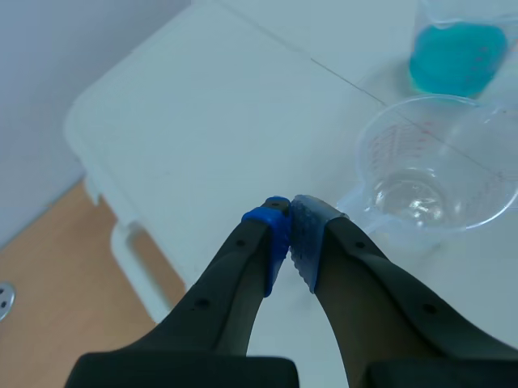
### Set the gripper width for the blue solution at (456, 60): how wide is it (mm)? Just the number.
73

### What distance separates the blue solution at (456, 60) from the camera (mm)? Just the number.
275

